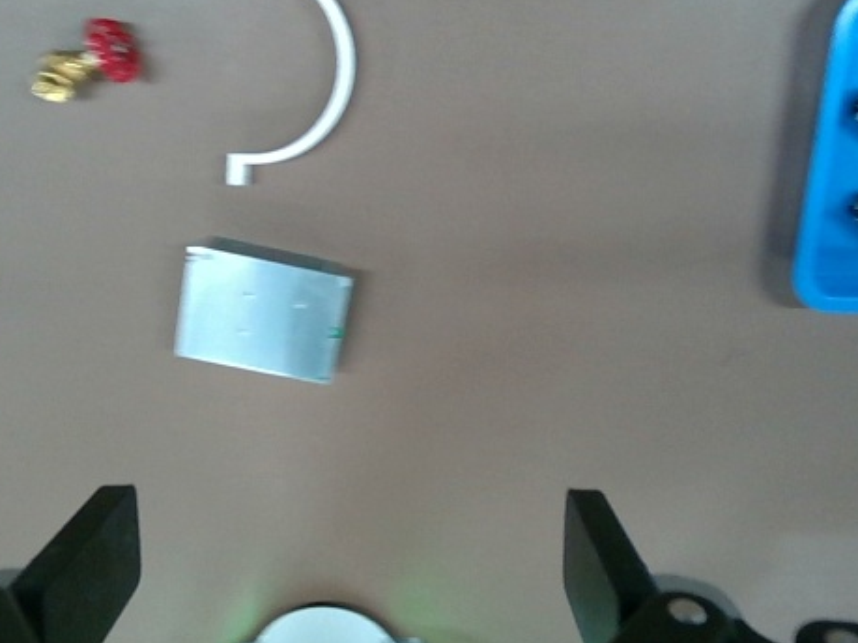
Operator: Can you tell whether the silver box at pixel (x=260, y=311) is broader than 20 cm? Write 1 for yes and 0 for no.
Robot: 0
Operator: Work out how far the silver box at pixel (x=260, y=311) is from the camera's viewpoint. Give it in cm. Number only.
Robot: 59.5
